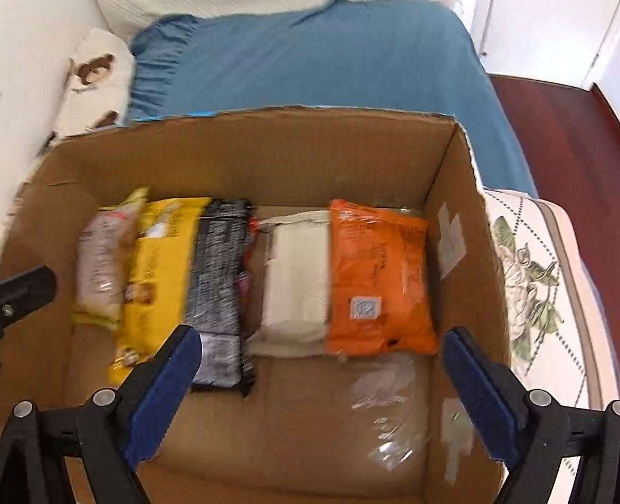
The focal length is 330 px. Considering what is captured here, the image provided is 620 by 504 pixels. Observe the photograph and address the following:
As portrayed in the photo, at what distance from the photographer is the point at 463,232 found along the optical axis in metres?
0.18

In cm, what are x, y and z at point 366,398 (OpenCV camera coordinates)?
(3.9, 10.3, 20.9)

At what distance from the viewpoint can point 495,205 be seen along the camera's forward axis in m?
0.27

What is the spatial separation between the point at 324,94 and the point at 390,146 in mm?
687

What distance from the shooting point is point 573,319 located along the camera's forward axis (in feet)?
0.69

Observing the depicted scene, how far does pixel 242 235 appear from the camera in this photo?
0.24m

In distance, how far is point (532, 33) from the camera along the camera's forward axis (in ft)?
3.41

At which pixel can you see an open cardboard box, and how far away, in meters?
(270, 155), 0.222 meters

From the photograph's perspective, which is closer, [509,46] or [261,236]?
[261,236]

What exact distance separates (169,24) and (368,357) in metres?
1.44

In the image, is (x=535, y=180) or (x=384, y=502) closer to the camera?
(x=384, y=502)

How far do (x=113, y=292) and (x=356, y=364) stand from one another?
192 millimetres

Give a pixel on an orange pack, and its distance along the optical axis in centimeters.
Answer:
[376,272], 21.3 centimeters

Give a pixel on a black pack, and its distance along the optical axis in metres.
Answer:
(218, 272), 0.230 metres

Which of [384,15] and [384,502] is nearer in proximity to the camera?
[384,502]

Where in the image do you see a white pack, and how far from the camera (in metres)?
[297,272], 0.225 metres

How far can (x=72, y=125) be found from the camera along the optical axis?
84.0 cm

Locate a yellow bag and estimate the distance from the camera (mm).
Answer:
(160, 272), 229 mm

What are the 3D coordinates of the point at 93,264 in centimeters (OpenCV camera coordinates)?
(-17.9, 1.2, 22.6)

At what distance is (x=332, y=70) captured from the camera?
82.9 cm

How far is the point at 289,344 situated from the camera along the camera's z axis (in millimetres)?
220

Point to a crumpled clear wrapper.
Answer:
[387,403]

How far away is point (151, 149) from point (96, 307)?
0.436 ft
